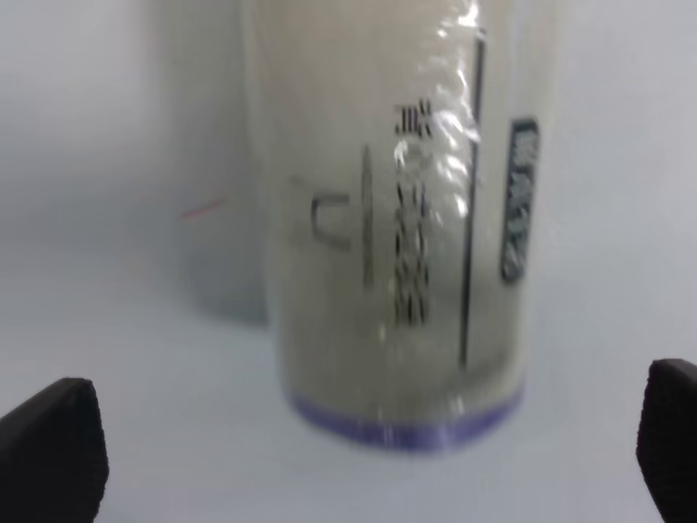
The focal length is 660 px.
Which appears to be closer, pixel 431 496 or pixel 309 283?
pixel 309 283

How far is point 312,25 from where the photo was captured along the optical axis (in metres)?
0.12

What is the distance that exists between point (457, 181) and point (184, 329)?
11.2cm

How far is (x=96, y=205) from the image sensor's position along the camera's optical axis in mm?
191

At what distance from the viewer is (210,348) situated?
0.686 feet

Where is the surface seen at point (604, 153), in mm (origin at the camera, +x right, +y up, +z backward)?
(71, 31, -188)

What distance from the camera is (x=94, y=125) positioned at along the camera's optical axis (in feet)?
0.60

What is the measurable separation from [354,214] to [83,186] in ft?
0.31

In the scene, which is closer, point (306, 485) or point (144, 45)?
point (144, 45)

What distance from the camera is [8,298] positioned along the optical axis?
201 millimetres

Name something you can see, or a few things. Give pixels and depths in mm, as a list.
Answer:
- roll (398, 229): 133 mm

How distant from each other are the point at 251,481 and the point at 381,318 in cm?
11.5

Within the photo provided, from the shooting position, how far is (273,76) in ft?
0.44

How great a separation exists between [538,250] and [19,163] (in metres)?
0.15

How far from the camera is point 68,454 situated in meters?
0.11

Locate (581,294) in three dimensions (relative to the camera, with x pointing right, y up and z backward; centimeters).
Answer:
(7.0, -1.0, -20.4)

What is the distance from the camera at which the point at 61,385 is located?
11.2cm
